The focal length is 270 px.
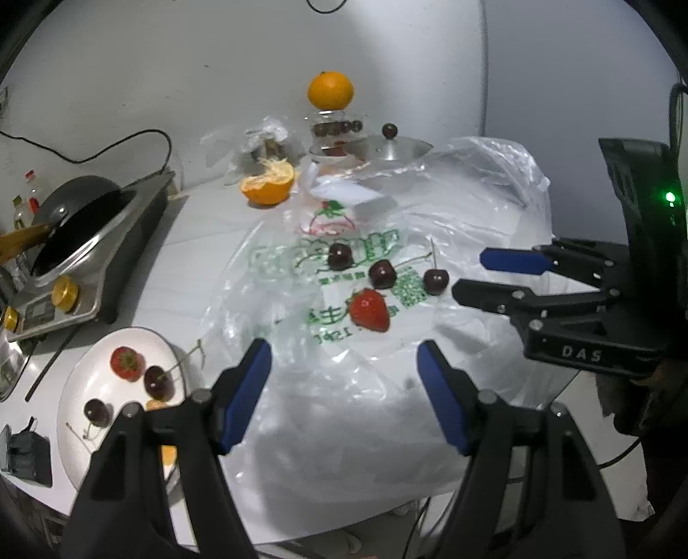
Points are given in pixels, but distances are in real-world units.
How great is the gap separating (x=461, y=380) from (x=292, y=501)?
140 mm

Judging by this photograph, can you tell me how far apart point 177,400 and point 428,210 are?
0.31m

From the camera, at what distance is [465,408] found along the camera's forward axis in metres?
0.07

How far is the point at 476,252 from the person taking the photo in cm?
26.3

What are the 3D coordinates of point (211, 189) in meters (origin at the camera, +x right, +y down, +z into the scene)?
(-0.303, -0.206, 0.536)

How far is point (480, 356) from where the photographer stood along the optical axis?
0.652 feet

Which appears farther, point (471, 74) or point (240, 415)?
point (471, 74)

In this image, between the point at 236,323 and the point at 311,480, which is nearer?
the point at 311,480

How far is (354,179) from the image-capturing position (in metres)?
0.26

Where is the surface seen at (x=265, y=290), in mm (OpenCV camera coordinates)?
(-74, 12, 247)

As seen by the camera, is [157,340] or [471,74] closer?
[157,340]

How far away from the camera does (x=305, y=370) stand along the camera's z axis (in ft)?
0.66

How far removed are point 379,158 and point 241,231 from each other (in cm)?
24.5

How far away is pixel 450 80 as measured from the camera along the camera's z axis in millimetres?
601

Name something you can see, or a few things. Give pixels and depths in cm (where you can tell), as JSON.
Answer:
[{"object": "strawberry", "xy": [370, 310], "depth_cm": 21.8}, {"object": "whole orange", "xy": [330, 90], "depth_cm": 42.5}, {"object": "round white plate", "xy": [107, 344]}, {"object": "white bench", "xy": [207, 241], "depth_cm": 36.4}]

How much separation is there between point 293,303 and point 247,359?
0.518ft

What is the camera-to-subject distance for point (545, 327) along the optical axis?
0.300ft

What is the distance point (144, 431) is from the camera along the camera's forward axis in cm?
5.4
